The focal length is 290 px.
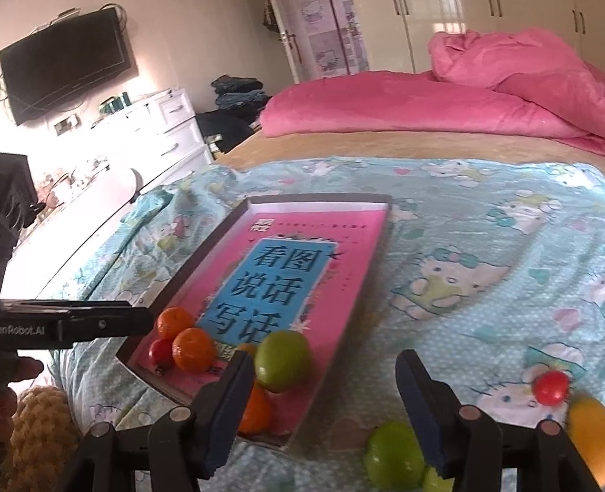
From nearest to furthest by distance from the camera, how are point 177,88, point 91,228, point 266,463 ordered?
point 266,463 < point 91,228 < point 177,88

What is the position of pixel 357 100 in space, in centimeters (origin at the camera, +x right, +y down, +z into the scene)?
(14.6, -41.6, 74.7)

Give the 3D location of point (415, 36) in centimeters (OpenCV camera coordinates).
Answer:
(89.7, -183.4, 189.2)

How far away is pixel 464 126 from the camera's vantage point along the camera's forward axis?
59.5 cm

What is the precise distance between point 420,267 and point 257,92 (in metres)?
2.242

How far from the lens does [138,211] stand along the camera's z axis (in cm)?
66.4

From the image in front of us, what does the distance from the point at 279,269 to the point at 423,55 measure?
2.569 metres

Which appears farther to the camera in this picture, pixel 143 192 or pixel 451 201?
pixel 143 192

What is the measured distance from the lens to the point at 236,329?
0.926 feet

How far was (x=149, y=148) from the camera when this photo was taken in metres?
1.316

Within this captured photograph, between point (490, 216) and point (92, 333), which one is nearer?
point (92, 333)

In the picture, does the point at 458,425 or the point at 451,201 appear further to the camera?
the point at 451,201

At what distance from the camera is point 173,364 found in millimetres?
254

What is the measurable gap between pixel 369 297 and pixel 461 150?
0.403m

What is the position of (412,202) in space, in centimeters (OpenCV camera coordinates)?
(15.7, -6.6, 39.8)

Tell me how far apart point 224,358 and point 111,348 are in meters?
0.178

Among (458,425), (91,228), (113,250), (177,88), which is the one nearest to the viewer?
(458,425)

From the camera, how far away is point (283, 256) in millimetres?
356

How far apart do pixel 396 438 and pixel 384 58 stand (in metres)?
2.857

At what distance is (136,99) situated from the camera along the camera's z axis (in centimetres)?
124.5

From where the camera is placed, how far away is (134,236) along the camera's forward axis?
57.1cm

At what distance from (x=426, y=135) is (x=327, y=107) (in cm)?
32.3

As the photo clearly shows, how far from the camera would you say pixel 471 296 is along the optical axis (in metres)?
0.242
